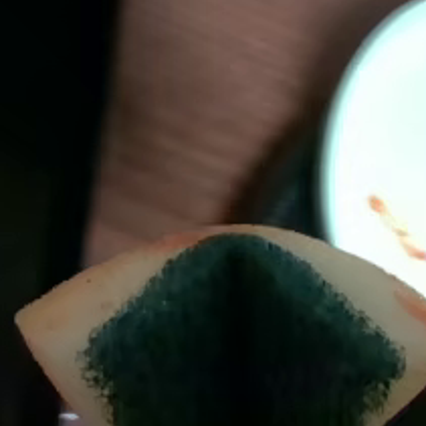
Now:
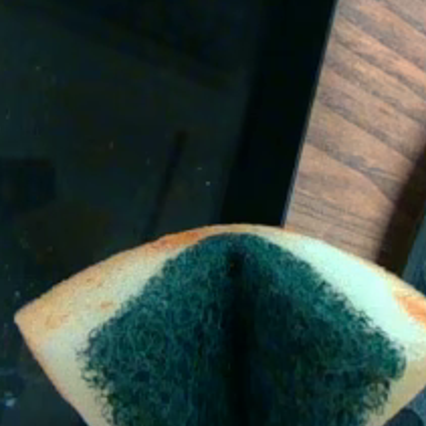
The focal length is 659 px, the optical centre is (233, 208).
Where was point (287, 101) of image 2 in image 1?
[80, 199]
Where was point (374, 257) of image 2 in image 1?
hidden
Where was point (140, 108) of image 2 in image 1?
out of view
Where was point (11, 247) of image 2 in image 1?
out of view
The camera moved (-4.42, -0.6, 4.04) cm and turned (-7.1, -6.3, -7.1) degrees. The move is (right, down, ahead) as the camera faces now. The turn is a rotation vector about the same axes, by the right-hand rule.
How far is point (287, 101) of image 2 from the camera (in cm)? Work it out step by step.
In image 1: (80, 199)
Lens distortion: small
Without the rotation = (80, 199) rotated by (7.1, 6.3, 7.1) degrees = (161, 104)
Parallax in x = 161 − 287 = -126 px
Pixels from centre = 161 − 233 = -72 px
Depth = (focal length × move right − pixels from centre × move ahead) / parallax = (659 × (-4.42) − (-72) × 4.04) / (-126) = (-2912.78 − (-290.88)) / (-126) = -2621.9 / (-126) = 20.8 cm
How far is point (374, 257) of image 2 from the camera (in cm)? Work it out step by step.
In image 1: hidden, so can't triangulate
Estimated depth ≈ 24.9 cm
